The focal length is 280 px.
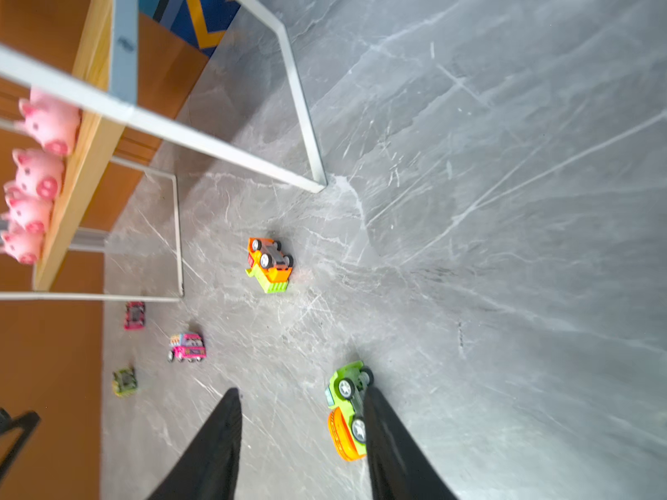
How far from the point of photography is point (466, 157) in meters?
0.182

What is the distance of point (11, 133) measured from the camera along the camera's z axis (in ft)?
1.442

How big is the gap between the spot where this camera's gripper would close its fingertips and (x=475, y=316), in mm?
120

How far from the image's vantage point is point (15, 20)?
0.332m

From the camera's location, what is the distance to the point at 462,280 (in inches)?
6.97

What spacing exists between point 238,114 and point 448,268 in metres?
0.309

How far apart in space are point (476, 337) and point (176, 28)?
0.549 m

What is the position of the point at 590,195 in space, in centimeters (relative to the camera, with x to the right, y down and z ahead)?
(12.1, -2.5, 14.8)

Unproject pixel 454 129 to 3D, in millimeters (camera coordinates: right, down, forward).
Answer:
(76, -73, 188)

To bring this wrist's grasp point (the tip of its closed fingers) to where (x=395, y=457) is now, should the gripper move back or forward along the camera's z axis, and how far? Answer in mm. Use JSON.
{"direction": "back", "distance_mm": 27}

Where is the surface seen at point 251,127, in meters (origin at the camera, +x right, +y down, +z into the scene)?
(-0.102, -0.140, 0.329)

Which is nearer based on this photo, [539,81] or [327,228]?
[539,81]

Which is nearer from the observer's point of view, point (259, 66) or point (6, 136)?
point (259, 66)

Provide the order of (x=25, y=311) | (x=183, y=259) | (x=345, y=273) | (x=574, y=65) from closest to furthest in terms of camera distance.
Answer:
(x=574, y=65) < (x=345, y=273) < (x=183, y=259) < (x=25, y=311)

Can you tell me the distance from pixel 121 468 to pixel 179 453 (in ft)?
0.810

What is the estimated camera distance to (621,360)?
138 millimetres

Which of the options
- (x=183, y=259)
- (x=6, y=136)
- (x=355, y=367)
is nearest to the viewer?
(x=355, y=367)

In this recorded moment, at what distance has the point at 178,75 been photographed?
46.4cm

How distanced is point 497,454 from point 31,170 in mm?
343

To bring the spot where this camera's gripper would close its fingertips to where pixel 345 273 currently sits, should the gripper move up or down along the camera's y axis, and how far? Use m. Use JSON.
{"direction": "up", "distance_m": 0.031}

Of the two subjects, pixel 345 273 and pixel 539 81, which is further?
pixel 345 273

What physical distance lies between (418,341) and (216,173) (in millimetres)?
319

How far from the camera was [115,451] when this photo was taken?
0.495 m

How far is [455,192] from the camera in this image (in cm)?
18.4

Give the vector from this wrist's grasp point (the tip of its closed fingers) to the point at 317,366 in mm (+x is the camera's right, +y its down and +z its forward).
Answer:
(-3, 42, 139)

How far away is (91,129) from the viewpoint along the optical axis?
5.44 inches

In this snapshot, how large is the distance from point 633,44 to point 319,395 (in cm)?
26.3
